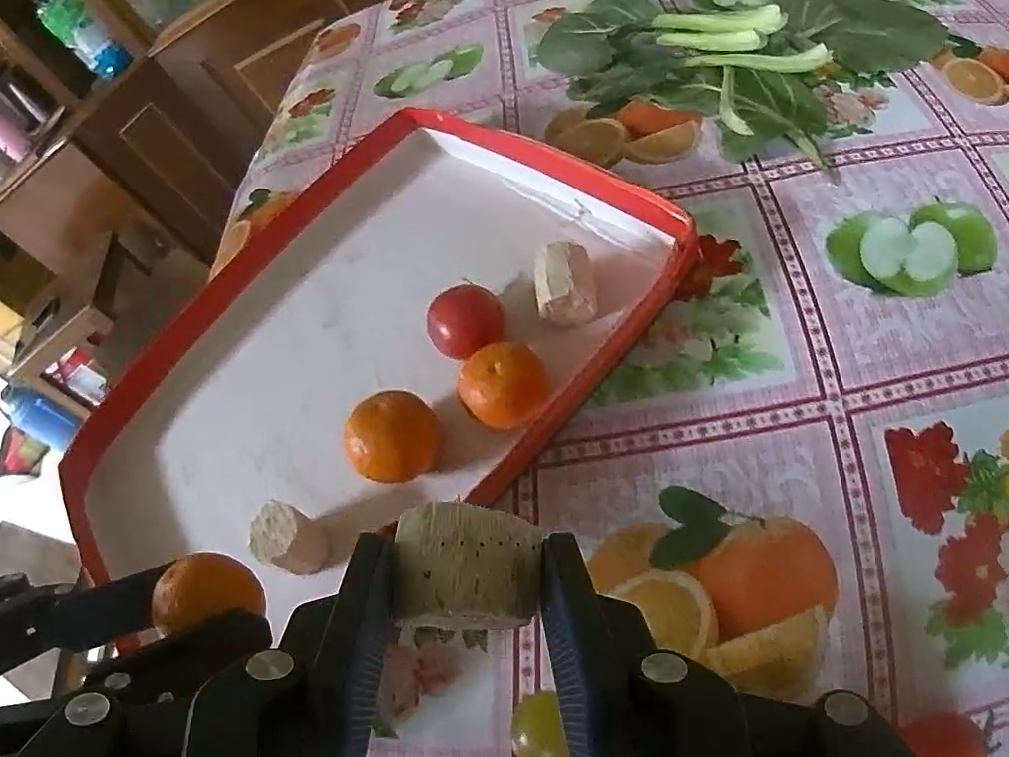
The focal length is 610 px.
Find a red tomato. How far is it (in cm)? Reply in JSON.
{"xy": [466, 315], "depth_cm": 23.7}
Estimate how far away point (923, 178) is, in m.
0.210
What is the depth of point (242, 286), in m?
0.325
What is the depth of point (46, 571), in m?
0.762
